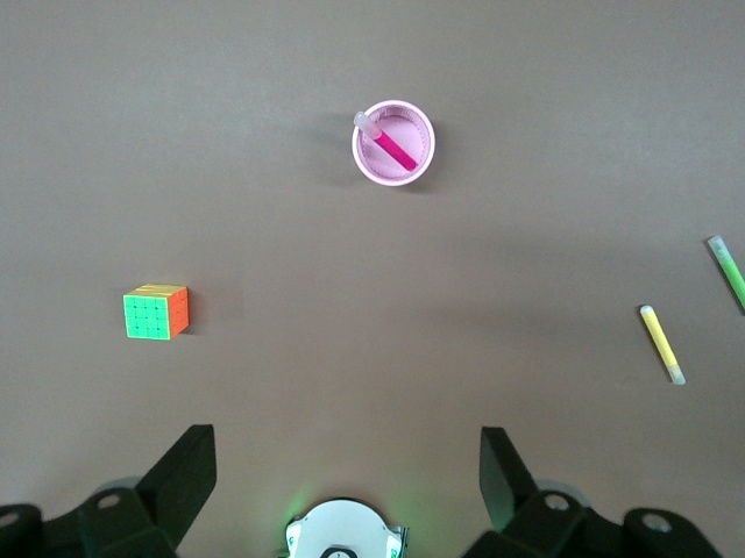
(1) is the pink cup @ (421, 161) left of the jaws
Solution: No
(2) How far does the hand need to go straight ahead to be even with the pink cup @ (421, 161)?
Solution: 382mm
